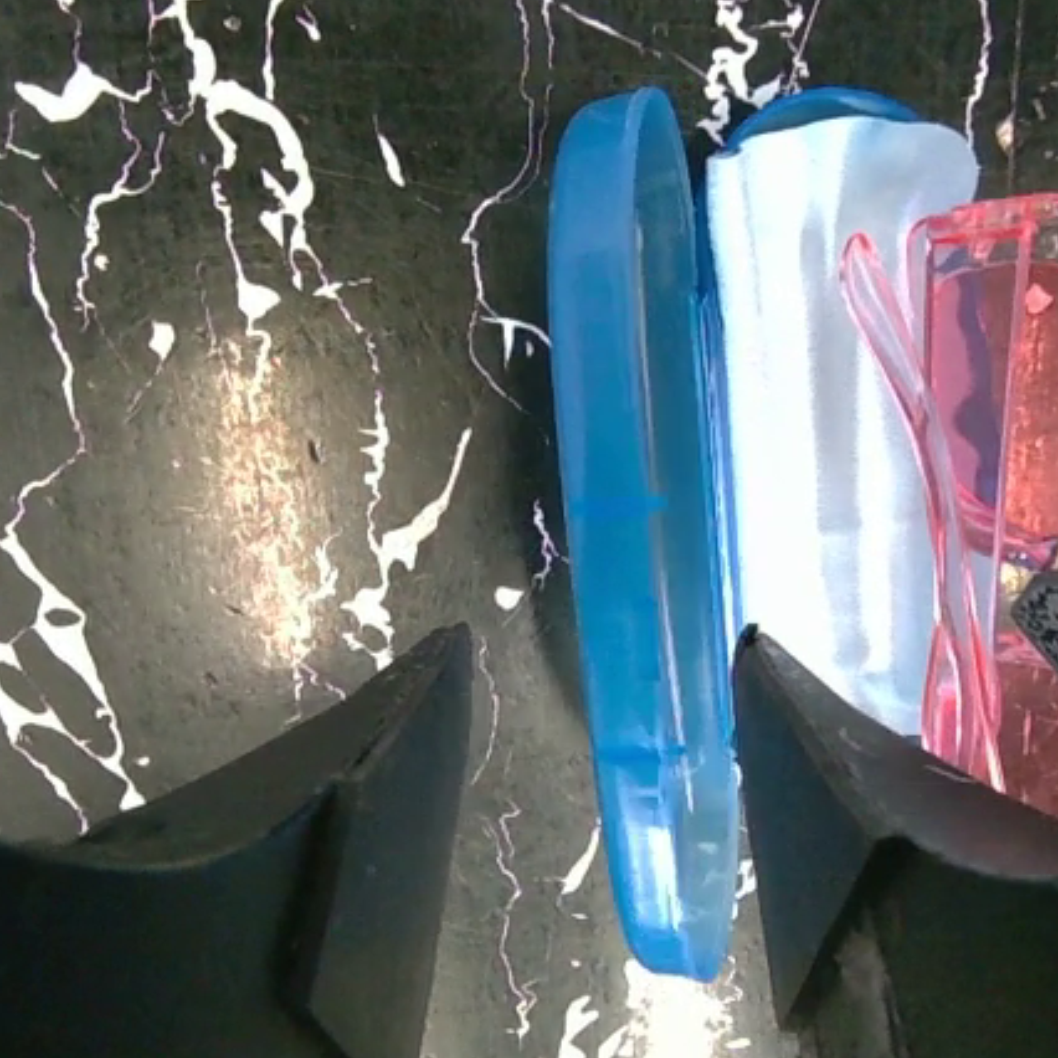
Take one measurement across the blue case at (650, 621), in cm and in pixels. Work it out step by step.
Actual size ≈ 14.7 cm
Edges: (621, 94), (670, 974)
Size in pixels = √((670 − 621)² + (974 − 94)²) = 881 px
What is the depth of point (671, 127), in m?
0.156
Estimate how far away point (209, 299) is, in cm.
19.7
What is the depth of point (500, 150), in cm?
19.5
